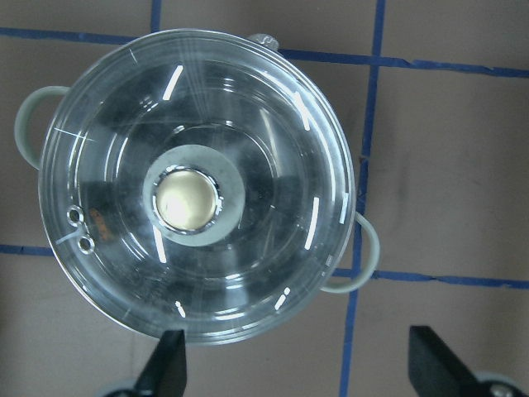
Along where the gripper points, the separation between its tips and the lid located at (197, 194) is 0.081 m.
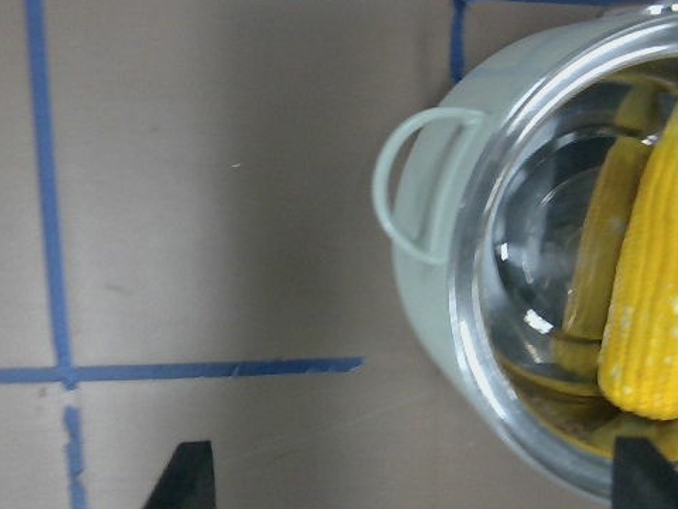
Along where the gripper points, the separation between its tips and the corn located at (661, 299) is 0.191 m.
